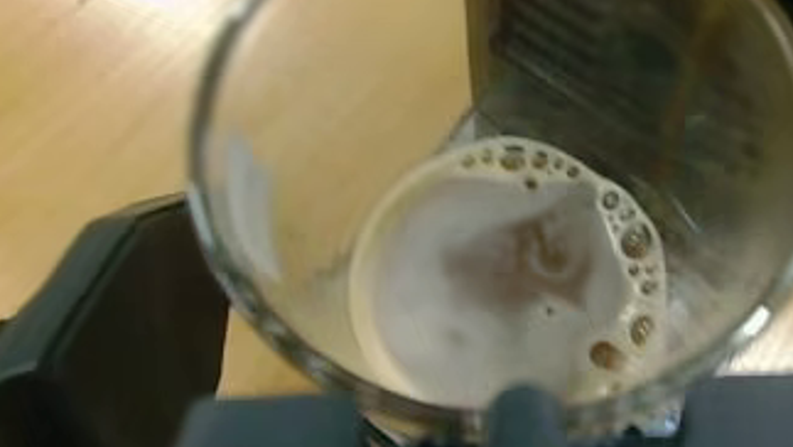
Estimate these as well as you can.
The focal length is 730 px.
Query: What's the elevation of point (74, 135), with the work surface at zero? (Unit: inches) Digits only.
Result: 0
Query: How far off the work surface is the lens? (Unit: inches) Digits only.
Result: 7
